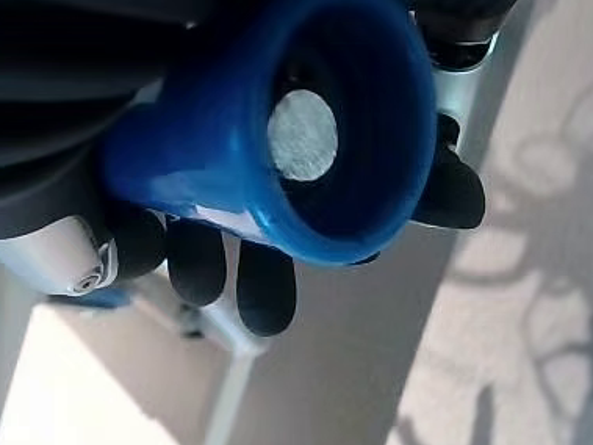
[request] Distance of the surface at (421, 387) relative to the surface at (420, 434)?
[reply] 4.4cm
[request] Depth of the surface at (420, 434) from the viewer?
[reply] 45.1cm
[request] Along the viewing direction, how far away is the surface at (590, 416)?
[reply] 38.8cm
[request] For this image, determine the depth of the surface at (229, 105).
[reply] 8.5cm
